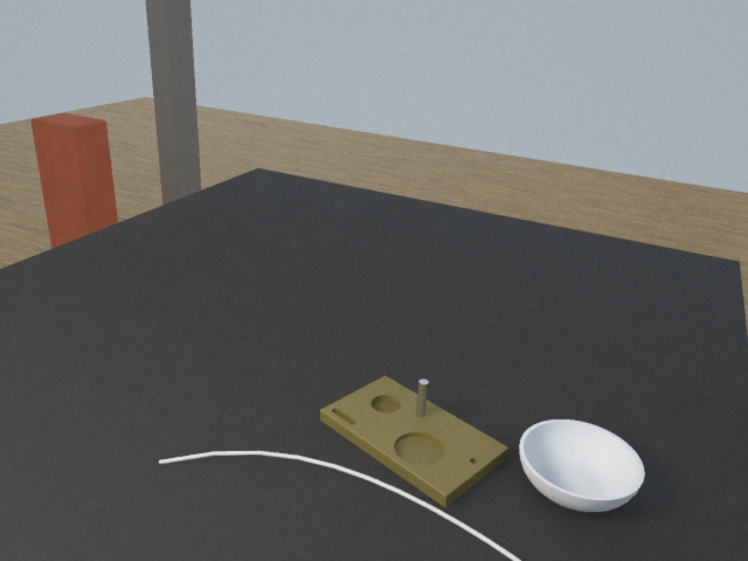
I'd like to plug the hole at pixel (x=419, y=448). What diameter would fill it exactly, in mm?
41
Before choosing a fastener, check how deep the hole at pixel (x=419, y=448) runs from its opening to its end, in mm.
5
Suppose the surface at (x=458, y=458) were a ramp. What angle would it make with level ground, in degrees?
0
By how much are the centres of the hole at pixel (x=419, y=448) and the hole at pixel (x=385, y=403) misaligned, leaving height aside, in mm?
65
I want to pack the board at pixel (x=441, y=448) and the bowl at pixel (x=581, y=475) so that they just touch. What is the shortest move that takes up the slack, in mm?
15
